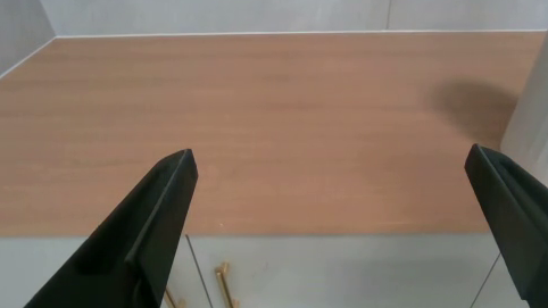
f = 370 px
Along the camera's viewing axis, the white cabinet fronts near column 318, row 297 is 0.509m out.
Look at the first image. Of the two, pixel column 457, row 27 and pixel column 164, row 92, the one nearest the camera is pixel column 164, row 92.
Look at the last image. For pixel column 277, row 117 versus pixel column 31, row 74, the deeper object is pixel column 31, row 74.
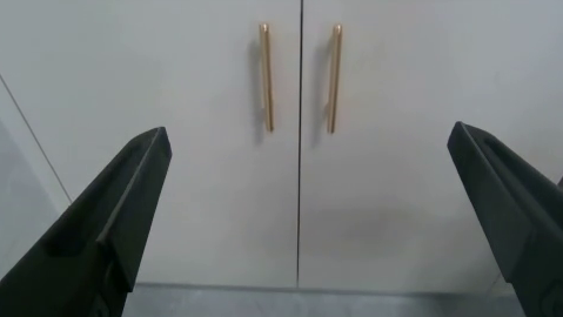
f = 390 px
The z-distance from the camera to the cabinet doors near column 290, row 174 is 0.592m.
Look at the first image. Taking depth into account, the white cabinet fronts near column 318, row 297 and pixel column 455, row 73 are 0.471m apart.
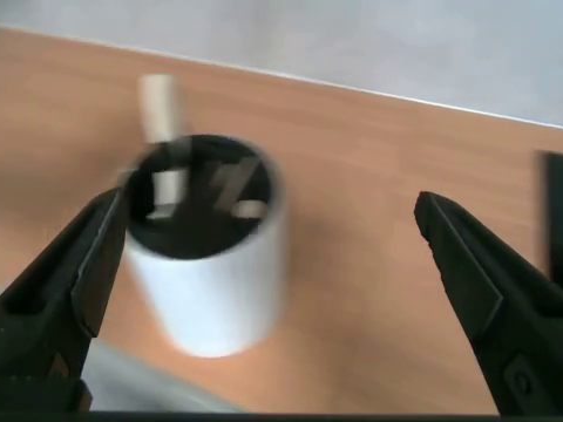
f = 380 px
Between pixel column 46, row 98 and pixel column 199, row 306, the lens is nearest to pixel column 199, row 306.
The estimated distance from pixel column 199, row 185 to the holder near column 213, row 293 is 0.095m.
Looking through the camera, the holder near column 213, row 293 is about 0.321m away.
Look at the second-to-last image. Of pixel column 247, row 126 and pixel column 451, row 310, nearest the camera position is pixel column 247, row 126.
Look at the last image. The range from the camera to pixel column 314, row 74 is 0.728m.
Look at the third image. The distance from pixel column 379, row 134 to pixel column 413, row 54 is 0.135m.
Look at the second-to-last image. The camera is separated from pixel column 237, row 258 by 0.770m.
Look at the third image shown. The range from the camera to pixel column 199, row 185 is 0.335m.
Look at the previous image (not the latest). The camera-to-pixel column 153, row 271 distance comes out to 0.819m.
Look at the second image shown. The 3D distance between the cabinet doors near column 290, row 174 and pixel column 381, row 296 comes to 0.540m.
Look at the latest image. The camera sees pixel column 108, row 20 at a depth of 0.805m.
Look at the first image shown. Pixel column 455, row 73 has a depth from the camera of 0.663m.
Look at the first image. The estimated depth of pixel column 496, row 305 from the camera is 0.512m.
